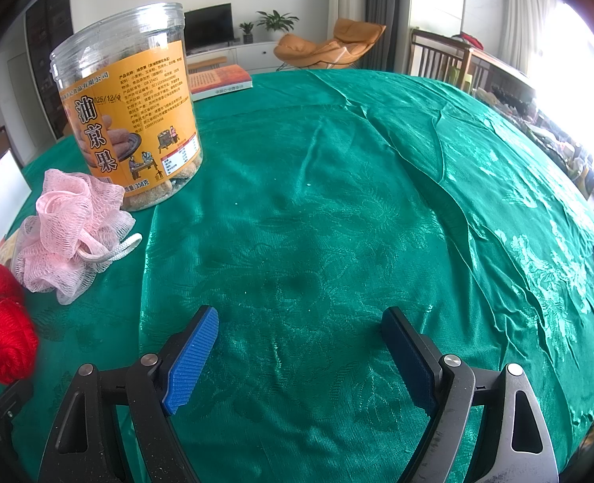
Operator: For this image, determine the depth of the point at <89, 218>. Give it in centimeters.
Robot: The depth is 11 cm.
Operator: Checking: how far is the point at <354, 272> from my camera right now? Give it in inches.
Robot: It's 5 in away.
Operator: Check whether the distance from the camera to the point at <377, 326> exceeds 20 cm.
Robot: No.
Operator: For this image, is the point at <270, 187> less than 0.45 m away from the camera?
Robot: Yes.
